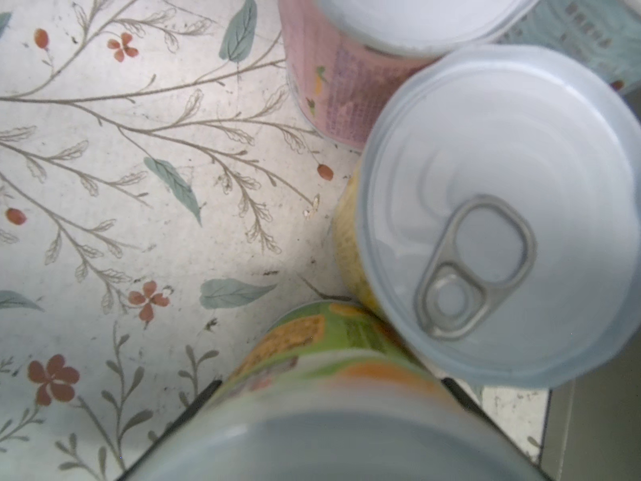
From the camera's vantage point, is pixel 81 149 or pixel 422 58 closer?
pixel 422 58

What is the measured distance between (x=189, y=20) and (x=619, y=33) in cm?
15.7

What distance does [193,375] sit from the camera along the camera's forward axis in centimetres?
11.5

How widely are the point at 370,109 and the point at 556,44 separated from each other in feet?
0.202

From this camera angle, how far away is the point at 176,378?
115mm

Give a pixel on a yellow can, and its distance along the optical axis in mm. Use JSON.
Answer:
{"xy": [508, 217], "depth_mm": 62}

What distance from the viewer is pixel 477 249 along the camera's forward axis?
0.061 m

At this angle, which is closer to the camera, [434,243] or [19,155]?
[434,243]

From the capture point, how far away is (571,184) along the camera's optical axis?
0.206ft

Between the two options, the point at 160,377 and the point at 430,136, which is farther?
the point at 160,377

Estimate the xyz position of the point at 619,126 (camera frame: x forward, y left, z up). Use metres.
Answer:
(0.064, -0.074, 0.026)

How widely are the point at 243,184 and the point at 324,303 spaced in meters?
0.060

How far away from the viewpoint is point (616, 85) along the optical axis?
0.285 ft

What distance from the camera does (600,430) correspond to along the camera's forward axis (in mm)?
102

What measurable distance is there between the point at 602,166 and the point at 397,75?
0.182 ft

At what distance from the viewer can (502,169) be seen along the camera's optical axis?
0.206 feet

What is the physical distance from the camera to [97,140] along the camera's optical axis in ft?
0.393

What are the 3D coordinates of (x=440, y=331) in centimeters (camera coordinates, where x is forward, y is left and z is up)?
(6.0, -2.7, -1.9)
